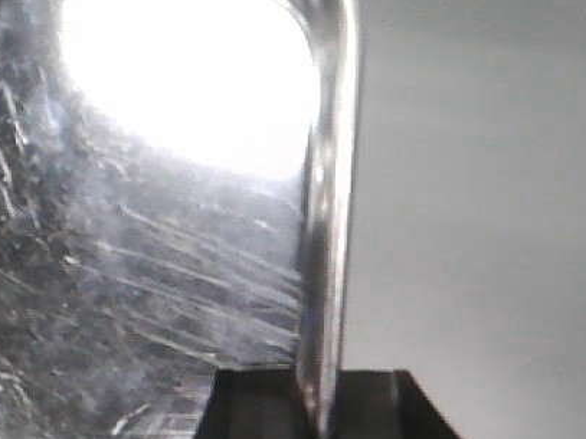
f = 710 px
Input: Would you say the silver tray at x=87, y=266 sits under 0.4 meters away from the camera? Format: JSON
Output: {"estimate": true}
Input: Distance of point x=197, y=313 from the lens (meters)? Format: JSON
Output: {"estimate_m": 0.151}
